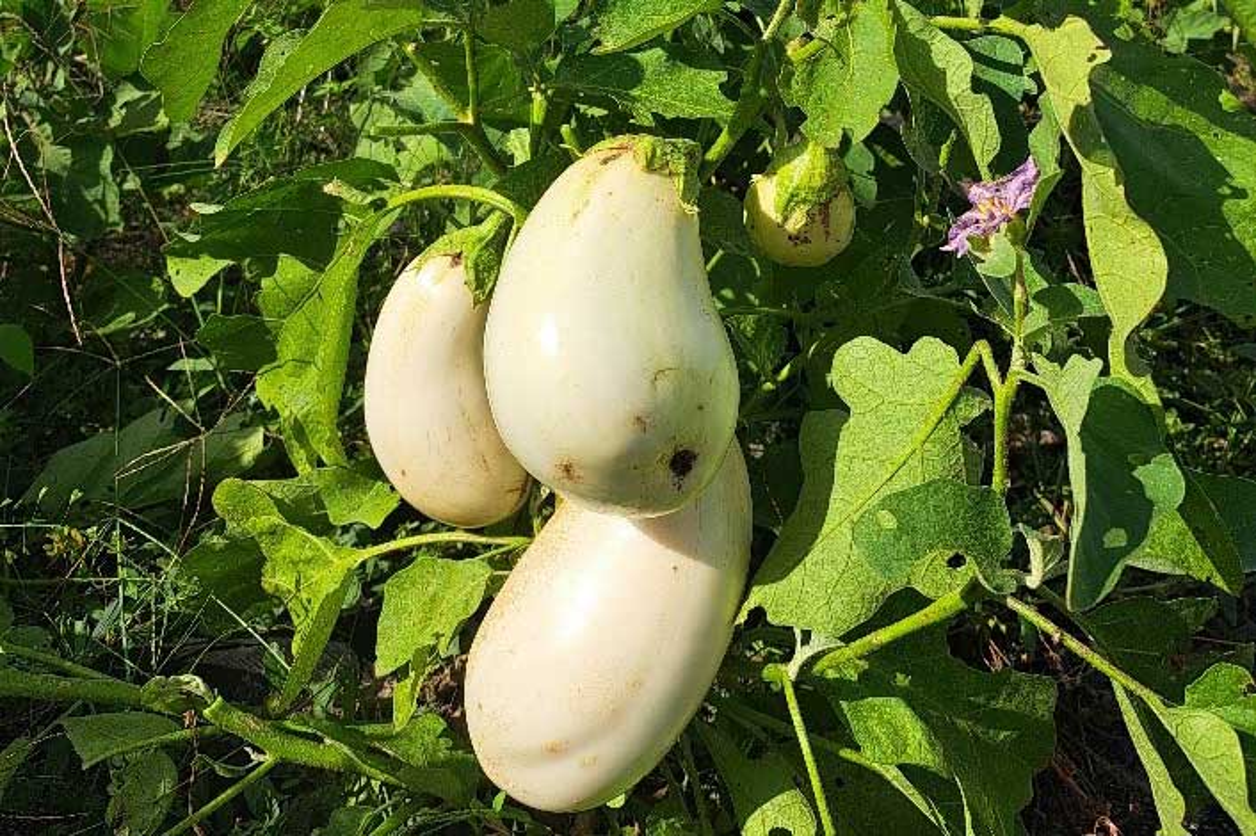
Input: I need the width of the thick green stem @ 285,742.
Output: 1.0 cm
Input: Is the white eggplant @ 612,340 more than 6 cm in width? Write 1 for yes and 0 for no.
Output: 1
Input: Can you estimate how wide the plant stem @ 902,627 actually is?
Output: 0.7 cm
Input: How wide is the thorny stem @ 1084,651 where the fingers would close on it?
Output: 0.4 cm
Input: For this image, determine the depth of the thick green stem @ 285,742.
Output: 86.7 cm
